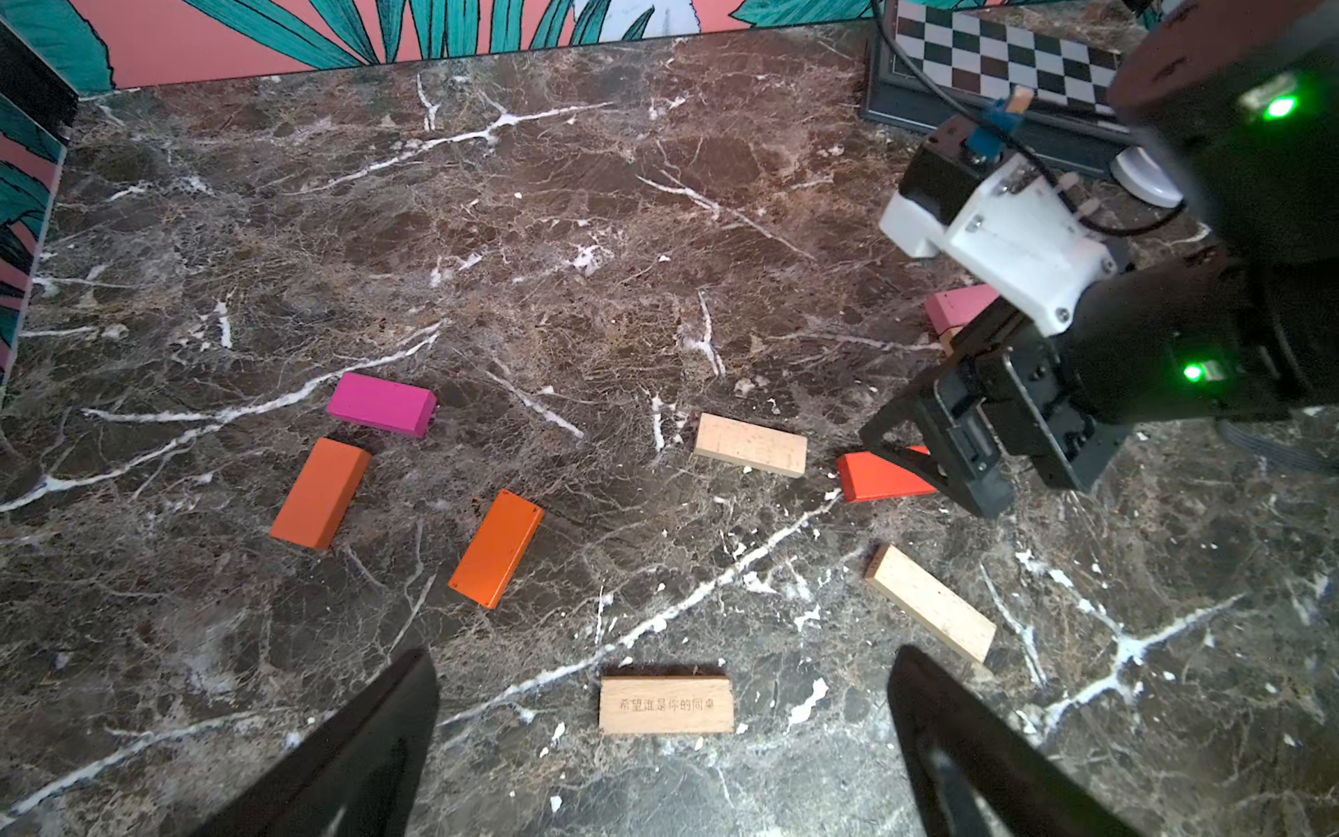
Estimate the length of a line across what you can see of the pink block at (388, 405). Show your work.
True size ≈ 6.5 cm
Edge pixels: (334, 393), (430, 415)
Apparent size = √((430 - 334)² + (415 - 393)²) = 98 px
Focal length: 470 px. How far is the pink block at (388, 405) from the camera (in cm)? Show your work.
Distance = focal length · true size / apparent size = 470 · 6.5 / 98 = 31.2 cm
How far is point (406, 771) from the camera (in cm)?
8.5
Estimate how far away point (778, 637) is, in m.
0.29
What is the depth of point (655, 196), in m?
0.41
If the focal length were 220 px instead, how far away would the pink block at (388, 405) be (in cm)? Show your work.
Distance = focal length · true size / apparent size = 220 · 6.5 / 98 = 14.6 cm
